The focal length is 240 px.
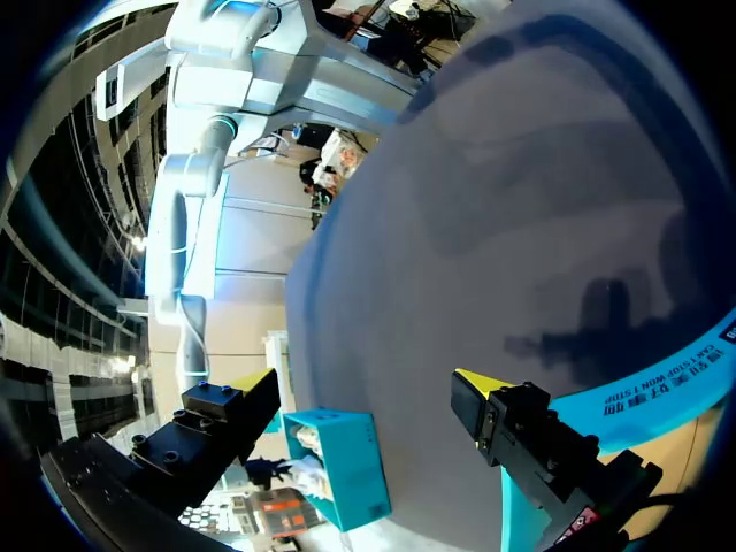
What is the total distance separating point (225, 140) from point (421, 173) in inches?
22.61

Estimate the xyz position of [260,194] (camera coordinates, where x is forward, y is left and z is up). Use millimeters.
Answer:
(2539, 1234, 1020)

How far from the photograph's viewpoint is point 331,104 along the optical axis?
66.4cm

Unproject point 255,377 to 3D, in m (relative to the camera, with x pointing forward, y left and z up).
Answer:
(0.088, 0.045, -0.040)

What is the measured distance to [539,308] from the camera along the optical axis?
0.239 m

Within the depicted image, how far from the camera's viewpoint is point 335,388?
67.9 cm

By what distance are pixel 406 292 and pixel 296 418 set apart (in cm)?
47.4

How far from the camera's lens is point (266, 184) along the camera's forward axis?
8.588 feet

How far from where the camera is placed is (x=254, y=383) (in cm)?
8.3

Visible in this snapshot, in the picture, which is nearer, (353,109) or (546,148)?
(546,148)

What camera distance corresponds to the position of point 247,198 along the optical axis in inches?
96.25

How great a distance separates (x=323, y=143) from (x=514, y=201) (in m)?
2.781

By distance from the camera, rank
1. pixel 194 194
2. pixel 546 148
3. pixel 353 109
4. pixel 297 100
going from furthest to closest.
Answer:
1. pixel 353 109
2. pixel 297 100
3. pixel 194 194
4. pixel 546 148

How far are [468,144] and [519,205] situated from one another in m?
0.147

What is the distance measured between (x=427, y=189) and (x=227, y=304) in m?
2.228

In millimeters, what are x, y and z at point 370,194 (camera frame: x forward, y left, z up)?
(576, -13, 215)

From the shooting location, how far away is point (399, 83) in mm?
679

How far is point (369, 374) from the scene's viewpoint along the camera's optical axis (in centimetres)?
53.3

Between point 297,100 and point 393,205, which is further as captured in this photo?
point 297,100

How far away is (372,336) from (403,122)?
505mm

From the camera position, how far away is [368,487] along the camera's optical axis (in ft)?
1.362

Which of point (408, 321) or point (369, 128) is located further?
point (369, 128)

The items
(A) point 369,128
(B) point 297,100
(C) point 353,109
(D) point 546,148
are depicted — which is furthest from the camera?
(A) point 369,128
